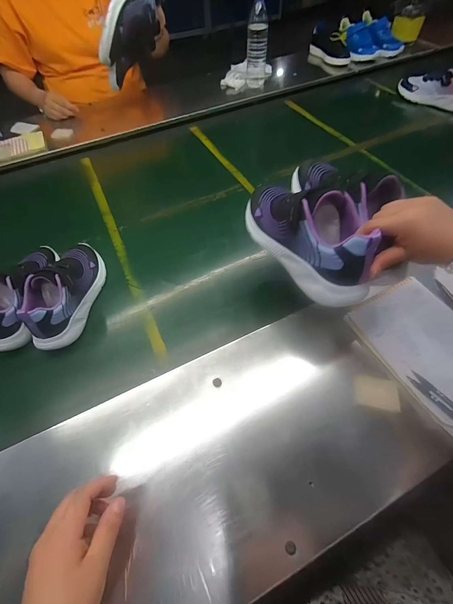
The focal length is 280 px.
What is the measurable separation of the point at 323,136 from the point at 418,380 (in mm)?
751

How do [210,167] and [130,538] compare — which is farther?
[210,167]

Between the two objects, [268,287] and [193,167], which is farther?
[193,167]

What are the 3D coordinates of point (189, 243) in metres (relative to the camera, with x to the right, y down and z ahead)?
(-0.100, -0.159, 0.749)

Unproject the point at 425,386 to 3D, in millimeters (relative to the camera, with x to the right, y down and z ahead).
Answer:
(270, 115, 375)

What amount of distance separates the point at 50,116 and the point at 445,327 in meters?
1.163

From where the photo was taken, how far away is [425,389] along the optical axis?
0.373 m

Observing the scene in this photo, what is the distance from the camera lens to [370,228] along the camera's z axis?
32.9 centimetres

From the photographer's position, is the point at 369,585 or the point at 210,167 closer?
the point at 369,585

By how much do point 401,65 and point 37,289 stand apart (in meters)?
1.253

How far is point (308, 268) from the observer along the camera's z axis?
353mm

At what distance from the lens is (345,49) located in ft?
3.156

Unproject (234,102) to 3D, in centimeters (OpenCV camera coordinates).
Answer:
(2.9, -68.5, 95.1)

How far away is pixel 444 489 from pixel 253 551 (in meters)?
0.389

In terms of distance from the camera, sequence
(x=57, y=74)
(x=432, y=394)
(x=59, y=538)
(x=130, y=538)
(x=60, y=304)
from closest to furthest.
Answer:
(x=59, y=538) → (x=130, y=538) → (x=432, y=394) → (x=60, y=304) → (x=57, y=74)

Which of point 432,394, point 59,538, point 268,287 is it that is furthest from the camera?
point 268,287

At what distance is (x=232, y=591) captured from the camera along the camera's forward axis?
0.283 meters

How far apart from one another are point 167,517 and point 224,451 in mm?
95

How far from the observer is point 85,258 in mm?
525

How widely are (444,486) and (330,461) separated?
0.306m

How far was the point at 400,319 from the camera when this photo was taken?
428 millimetres

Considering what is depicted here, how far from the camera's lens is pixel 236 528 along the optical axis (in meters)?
0.312

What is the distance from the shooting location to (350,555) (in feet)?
1.301
